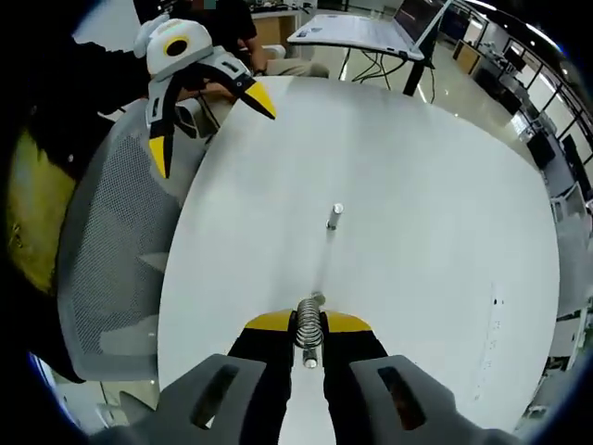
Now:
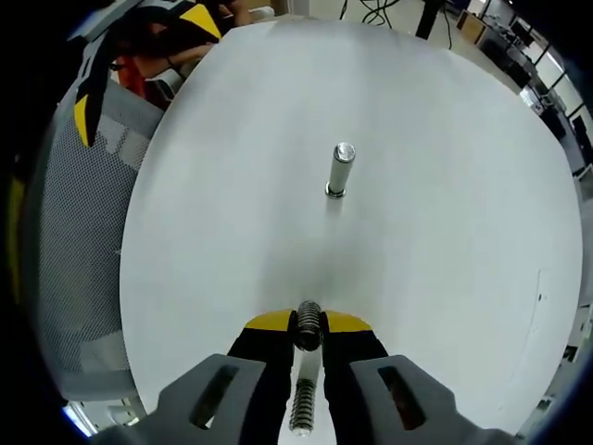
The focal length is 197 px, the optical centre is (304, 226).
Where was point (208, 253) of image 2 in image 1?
[253, 262]
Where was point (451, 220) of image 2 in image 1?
[405, 242]
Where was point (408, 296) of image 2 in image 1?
[376, 288]
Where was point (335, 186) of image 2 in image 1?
[332, 223]
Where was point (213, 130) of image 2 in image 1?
[251, 179]
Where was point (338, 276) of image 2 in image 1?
[333, 275]
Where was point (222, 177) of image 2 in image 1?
[261, 214]
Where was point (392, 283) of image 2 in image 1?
[365, 280]
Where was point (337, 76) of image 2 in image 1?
[335, 144]
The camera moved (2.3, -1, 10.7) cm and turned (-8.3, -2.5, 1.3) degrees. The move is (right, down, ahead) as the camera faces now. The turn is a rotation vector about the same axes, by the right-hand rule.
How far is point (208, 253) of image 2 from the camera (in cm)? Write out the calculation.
Match in image 1: (253, 262)
Lens distortion: too large to triangulate
Depth by eye: about 14.7 cm
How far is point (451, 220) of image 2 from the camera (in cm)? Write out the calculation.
Match in image 1: (405, 242)
Lens distortion: too large to triangulate
Depth by eye: about 13.9 cm
